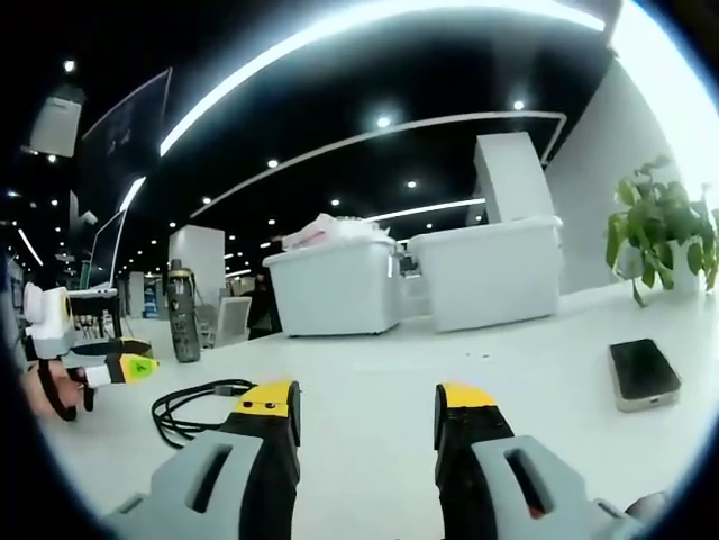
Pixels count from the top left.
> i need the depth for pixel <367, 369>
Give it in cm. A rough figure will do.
about 36 centimeters
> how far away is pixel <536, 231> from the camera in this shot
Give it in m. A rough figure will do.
about 0.45 meters
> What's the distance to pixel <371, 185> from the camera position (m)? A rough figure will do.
about 4.11 meters
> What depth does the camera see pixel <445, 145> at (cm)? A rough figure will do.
about 311 centimeters
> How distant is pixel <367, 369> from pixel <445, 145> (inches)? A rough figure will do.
about 141 inches
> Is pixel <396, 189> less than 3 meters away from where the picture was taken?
no
